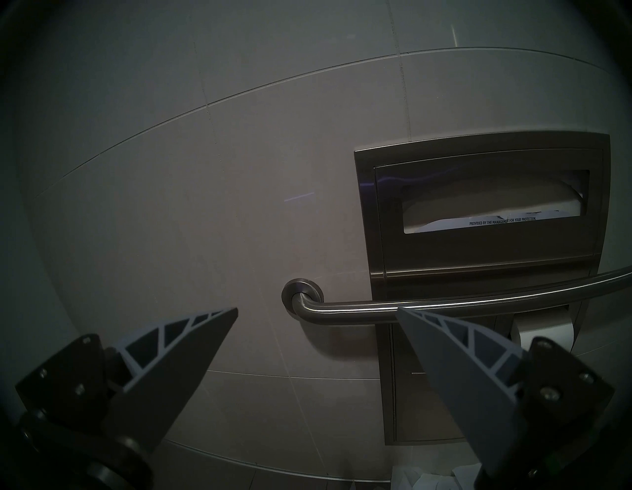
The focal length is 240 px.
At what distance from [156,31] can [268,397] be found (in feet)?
2.804

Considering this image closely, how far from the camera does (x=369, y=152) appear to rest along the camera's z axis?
33.7 centimetres

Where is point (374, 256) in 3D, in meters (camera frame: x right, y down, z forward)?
(0.100, 0.017, 0.396)

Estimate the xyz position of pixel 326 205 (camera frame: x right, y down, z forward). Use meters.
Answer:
(0.019, -0.065, 0.386)

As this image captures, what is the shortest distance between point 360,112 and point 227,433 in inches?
41.20

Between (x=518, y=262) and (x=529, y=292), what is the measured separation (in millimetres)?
69

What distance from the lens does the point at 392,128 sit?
1.062 ft

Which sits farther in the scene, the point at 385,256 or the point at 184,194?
the point at 184,194

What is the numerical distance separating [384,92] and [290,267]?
0.318 m

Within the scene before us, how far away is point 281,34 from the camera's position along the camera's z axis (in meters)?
0.299

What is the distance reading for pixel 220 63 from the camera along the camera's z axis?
0.329 meters

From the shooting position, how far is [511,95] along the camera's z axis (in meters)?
0.271

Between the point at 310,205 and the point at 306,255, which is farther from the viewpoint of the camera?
the point at 306,255

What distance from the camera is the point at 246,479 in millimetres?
794

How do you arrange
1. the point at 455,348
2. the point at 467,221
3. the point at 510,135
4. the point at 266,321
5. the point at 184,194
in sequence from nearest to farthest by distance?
the point at 455,348, the point at 510,135, the point at 467,221, the point at 184,194, the point at 266,321

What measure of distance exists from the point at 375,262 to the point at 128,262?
571 mm

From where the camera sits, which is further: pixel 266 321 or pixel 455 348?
pixel 266 321

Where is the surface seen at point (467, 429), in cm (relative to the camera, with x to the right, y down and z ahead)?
(4.8, 5.8, 6.4)

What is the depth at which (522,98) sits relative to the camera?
0.879 feet

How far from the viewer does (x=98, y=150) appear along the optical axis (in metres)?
0.427

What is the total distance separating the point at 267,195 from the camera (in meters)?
0.398

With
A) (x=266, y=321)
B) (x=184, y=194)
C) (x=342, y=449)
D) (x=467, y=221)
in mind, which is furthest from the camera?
(x=342, y=449)

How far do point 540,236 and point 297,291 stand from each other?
1.403 ft
